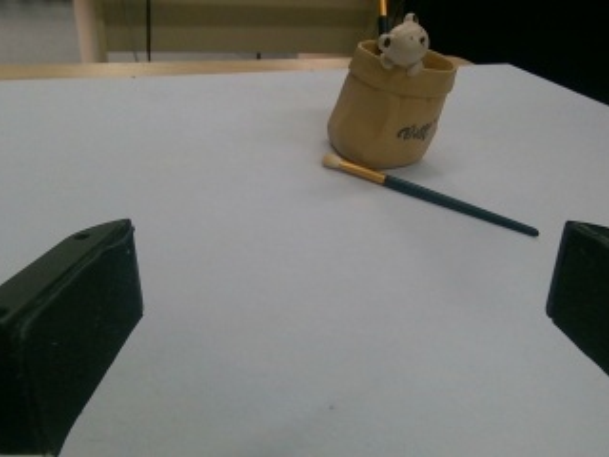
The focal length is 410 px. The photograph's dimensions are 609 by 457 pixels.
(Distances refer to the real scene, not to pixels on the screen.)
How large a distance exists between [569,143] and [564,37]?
848 millimetres

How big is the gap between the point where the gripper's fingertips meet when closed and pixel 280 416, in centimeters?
8.2

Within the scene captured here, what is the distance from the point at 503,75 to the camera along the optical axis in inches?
23.84

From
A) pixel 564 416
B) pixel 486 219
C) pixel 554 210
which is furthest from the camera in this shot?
pixel 554 210

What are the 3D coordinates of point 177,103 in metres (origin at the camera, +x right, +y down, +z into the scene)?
(-0.108, -0.106, 0.350)

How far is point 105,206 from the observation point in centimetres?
22.9

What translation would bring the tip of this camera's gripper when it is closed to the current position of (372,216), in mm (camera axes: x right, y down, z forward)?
(35, -10, 155)

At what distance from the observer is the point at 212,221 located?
23.4cm

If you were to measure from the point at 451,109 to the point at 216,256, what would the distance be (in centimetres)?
35.6

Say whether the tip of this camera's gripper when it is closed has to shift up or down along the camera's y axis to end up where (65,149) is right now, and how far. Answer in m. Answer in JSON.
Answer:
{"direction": "up", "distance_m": 0.054}

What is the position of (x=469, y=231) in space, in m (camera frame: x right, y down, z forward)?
(0.108, 0.002, 0.273)

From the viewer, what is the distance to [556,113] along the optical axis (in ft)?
1.674

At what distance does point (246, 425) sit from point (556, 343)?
0.518 feet

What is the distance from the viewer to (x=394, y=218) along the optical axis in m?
0.270

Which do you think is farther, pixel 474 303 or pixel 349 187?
pixel 349 187

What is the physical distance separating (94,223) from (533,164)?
0.364 meters

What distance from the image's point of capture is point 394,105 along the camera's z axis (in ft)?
0.932

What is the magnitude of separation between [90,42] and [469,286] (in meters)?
1.735

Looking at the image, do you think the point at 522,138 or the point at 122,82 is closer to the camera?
the point at 122,82

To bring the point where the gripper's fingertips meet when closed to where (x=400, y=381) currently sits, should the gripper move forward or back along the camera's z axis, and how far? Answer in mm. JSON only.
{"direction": "forward", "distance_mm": 63}

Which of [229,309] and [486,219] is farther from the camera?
[486,219]

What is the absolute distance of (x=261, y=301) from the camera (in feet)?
0.640

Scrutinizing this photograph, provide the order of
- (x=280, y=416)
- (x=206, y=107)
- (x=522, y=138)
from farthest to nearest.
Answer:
(x=522, y=138) > (x=206, y=107) > (x=280, y=416)

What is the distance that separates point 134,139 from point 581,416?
301 millimetres

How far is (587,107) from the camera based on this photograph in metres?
0.549

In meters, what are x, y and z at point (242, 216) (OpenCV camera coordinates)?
(-0.036, -0.007, 0.243)

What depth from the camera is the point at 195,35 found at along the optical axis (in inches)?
60.36
